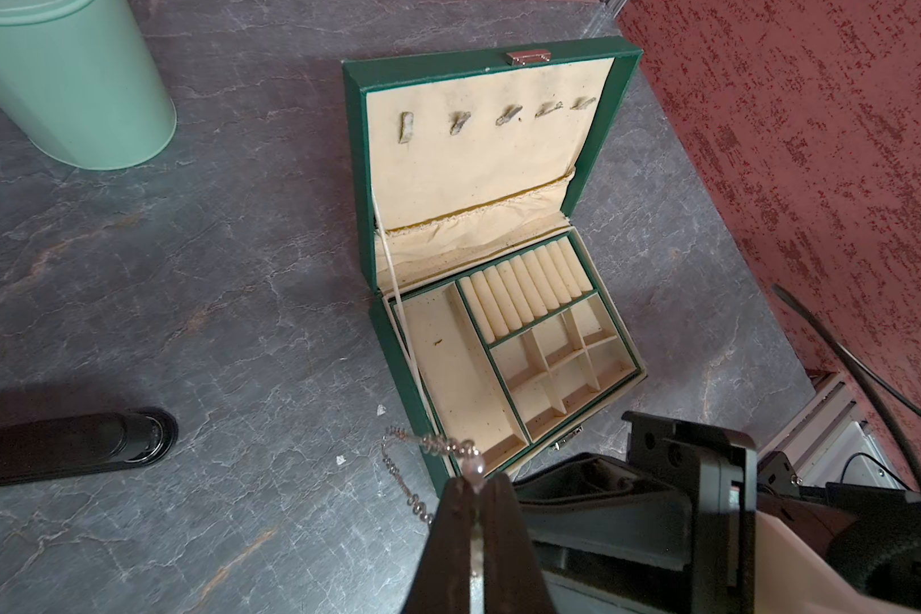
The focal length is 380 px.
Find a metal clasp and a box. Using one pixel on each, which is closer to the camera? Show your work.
Metal clasp: pixel (521, 58), depth: about 24.1 cm
Box: pixel (475, 129), depth: about 28.8 cm
Comparison: 24.1 < 28.8
Closer to the camera: metal clasp
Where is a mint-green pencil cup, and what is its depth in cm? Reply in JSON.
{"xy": [45, 39], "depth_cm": 23.0}
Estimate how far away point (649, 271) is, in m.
0.529
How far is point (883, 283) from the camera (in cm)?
53.4
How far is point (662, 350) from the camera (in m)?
0.492
